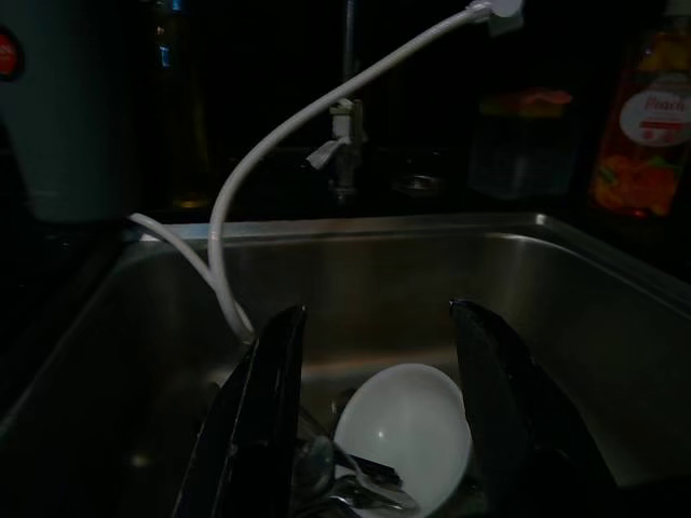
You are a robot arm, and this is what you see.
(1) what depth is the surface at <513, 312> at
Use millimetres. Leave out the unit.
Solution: 543
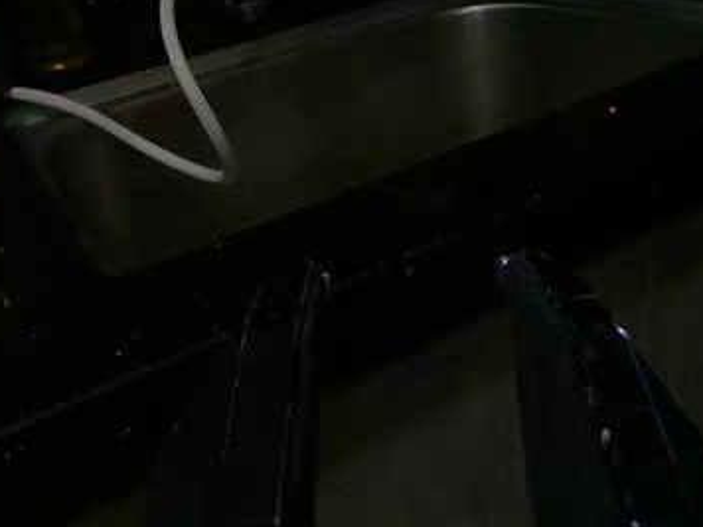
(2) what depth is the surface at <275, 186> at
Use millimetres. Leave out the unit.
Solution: 768
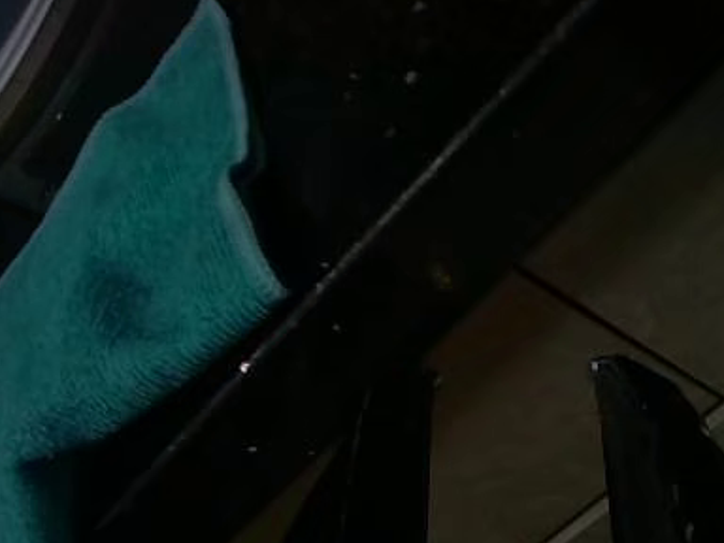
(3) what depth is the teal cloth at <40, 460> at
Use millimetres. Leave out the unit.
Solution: 201
